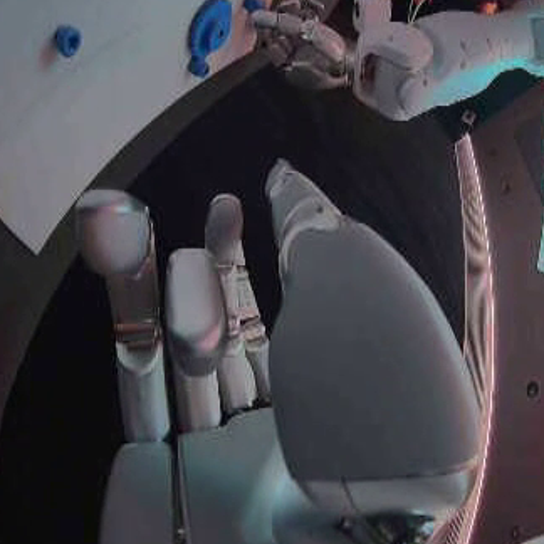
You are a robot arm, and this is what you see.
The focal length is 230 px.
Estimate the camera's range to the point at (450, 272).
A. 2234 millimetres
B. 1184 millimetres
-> B
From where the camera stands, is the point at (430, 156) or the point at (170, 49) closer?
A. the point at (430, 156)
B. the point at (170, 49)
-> B
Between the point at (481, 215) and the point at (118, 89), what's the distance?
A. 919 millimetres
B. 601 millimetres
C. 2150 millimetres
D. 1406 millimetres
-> C
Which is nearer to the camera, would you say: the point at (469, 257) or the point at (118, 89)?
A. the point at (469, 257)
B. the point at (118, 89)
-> B
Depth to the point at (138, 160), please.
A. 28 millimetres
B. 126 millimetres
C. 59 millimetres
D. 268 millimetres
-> D
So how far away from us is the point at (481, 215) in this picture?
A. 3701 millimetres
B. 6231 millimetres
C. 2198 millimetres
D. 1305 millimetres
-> D
